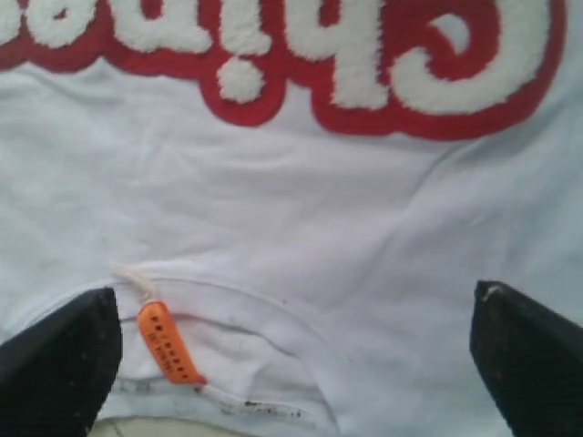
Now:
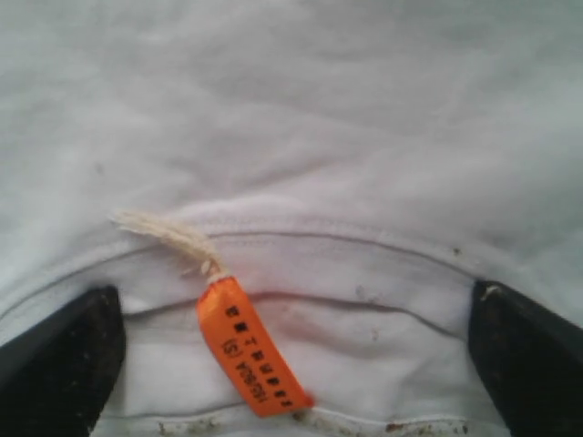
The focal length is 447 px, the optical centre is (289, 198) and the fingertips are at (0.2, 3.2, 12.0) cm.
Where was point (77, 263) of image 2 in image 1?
[87, 287]
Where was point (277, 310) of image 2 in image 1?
[190, 326]
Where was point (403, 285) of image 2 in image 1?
[255, 318]
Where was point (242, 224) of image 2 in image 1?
[170, 274]
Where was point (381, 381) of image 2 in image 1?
[244, 374]
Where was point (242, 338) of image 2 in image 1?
[159, 333]
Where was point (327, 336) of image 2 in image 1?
[216, 344]
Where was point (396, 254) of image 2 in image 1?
[252, 299]
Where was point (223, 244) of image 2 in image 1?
[160, 285]
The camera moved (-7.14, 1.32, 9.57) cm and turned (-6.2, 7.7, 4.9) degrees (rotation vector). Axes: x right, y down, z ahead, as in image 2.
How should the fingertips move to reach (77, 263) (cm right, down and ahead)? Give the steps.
Match in image 1: (87, 287)
Lens distortion: small
Corrected for the turn = (87, 287) rotated by (6.2, -7.7, -4.9) degrees = (21, 263)
Disparity in x = 21 - 77 = -56 px
Pixels from centre = 21 - 289 = -268 px
Depth = (focal length * move right - pixels from centre * move ahead) / disparity = (447 * (-7.14) - (-268) * 9.57) / (-56) = (-3191.58 - (-2564.76)) / (-56) = -626.82 / (-56) = 11.2 cm
Right of the camera = (x - centre x) * depth / focal length = (77 - 289) * 11.2 / 447 = -5.3 cm
Down from the camera = (y - centre y) * depth / focal length = (263 - 198) * 11.2 / 447 = 1.6 cm
Offset = (right, down, depth) - fingertips = (-5.3, 1.6, 11.2) - (0.2, 3.2, 12.0) = (-5.5, -1.6, -0.8) cm
Between the fingers? no
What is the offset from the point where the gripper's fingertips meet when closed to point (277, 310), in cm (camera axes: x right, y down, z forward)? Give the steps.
Match in image 1: (190, 326)
Lens distortion: small
Corrected for the turn = (190, 326) rotated by (6.2, -7.7, -4.9) degrees = (138, 289)
Disparity in x = 138 - 277 = -139 px
Pixels from centre = 138 - 289 = -151 px
Depth = (focal length * move right - pixels from centre * move ahead) / disparity = (447 * (-7.14) - (-151) * 9.57) / (-139) = (-3191.58 - (-1445.07)) / (-139) = -1746.51 / (-139) = 12.6 cm
Right of the camera = (x - centre x) * depth / focal length = (277 - 289) * 12.6 / 447 = -0.3 cm
Down from the camera = (y - centre y) * depth / focal length = (310 - 198) * 12.6 / 447 = 3.2 cm
Offset = (right, down, depth) - fingertips = (-0.3, 3.2, 12.6) - (0.2, 3.2, 12.0) = (-0.5, 0.0, 0.6) cm
Between the fingers? maybe
